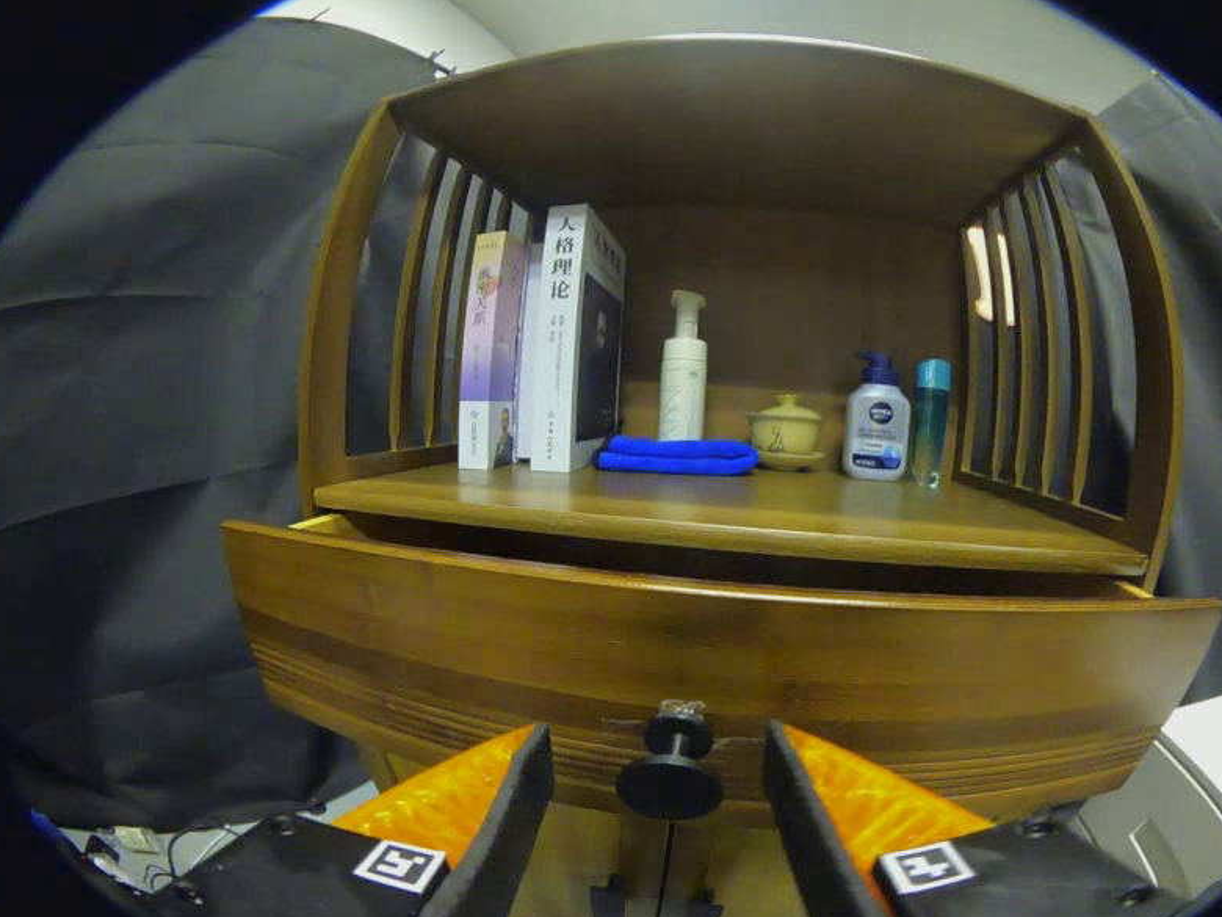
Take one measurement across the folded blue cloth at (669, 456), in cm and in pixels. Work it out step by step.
Real span ≈ 13.4 cm
Opposite edges: (599, 454), (759, 459)
Apparent span = sqrt((759 - 599)^2 + (459 - 454)^2) = 160 px
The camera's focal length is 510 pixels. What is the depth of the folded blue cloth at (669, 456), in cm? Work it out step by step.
Distance = focal length * real span / apparent span = 510 * 13.4 / 160 = 42.7 cm
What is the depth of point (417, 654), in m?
0.196
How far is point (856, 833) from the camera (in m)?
0.084
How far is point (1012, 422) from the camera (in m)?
0.381
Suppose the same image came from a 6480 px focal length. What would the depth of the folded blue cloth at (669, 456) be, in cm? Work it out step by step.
Distance = focal length * real span / apparent span = 6480 * 13.4 / 160 = 542.7 cm
